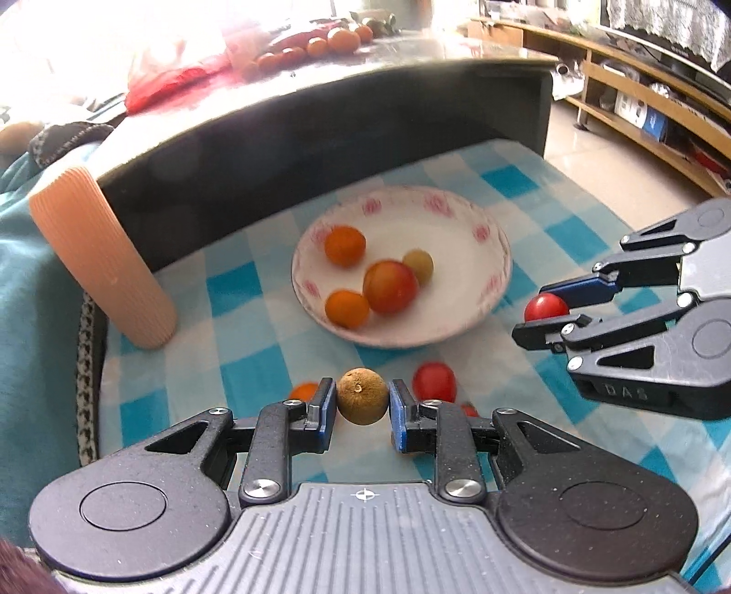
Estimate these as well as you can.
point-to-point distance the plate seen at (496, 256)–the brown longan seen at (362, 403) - 7.5 inches.
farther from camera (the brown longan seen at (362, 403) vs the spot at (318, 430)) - The brown longan seen at (362, 403).
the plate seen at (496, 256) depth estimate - 10.7 inches.
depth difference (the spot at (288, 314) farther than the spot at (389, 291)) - 1.8 inches.
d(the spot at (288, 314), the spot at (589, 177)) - 42.0 inches.
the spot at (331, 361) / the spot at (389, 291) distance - 2.8 inches.
